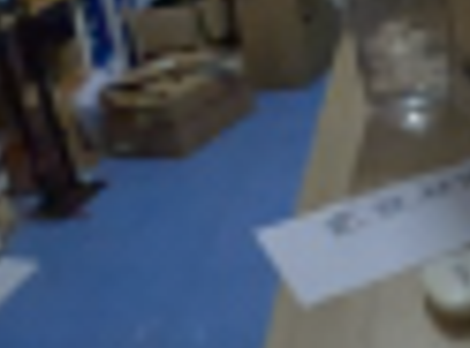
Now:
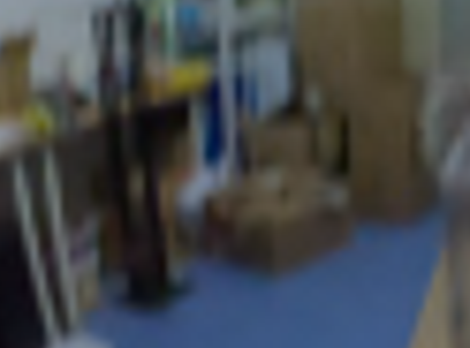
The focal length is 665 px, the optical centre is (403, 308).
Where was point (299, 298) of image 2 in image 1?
[211, 171]
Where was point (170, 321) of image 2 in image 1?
[88, 223]
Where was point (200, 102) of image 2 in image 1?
[81, 4]
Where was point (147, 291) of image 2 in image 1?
[61, 199]
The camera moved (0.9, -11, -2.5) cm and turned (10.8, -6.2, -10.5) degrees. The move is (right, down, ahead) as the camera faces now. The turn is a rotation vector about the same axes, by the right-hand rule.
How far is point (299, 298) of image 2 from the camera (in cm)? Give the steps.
In image 1: (211, 171)
Lens distortion: too large to triangulate
Estimated depth ≈ 248.2 cm
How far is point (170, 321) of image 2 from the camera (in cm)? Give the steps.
In image 1: (88, 223)
Lens distortion: too large to triangulate
Estimated depth ≈ 232.0 cm
